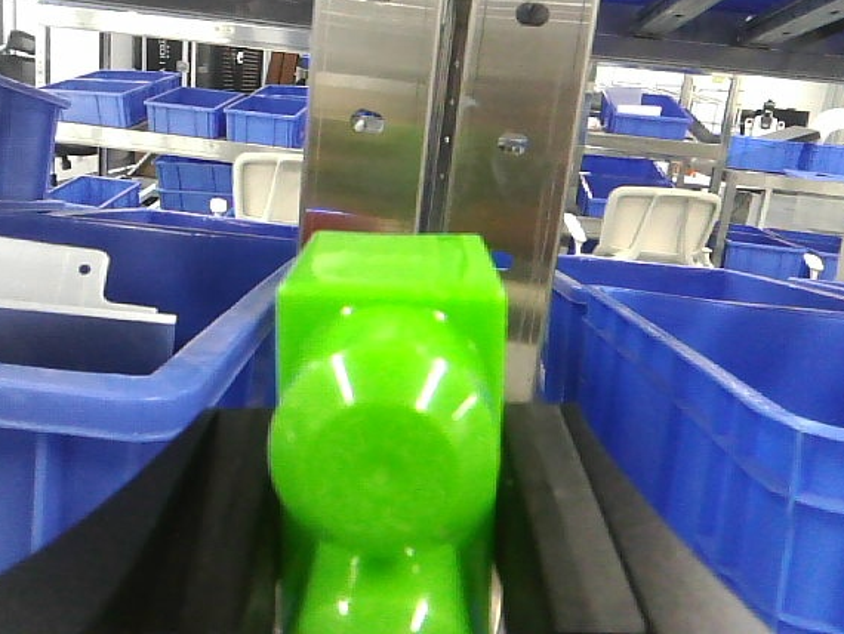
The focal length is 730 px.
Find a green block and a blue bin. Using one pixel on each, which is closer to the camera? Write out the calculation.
Green block: at (390, 369), depth: about 8.7 cm
Blue bin: at (98, 384), depth: about 20.4 cm
Compare the depths: 8.7 < 20.4
Answer: green block
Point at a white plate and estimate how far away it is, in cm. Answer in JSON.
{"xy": [22, 271], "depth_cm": 22.6}
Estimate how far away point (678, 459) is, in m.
0.371
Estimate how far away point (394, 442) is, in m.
0.085
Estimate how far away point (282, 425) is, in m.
0.089
